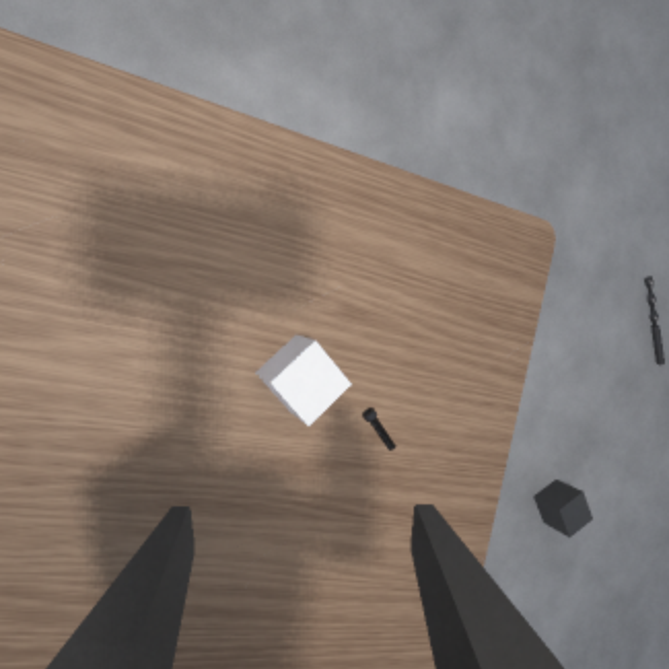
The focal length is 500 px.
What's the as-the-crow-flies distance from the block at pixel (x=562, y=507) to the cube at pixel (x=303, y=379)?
Approx. 9.1 inches
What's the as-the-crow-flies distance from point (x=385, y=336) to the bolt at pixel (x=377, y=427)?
Approx. 2.4 inches
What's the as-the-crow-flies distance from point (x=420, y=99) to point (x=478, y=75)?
Approx. 2.0 inches
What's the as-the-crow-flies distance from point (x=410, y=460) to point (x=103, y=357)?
Approx. 8.3 inches
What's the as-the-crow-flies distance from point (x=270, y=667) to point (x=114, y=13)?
Approx. 15.7 inches
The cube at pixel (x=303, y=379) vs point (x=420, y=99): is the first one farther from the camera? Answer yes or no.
No
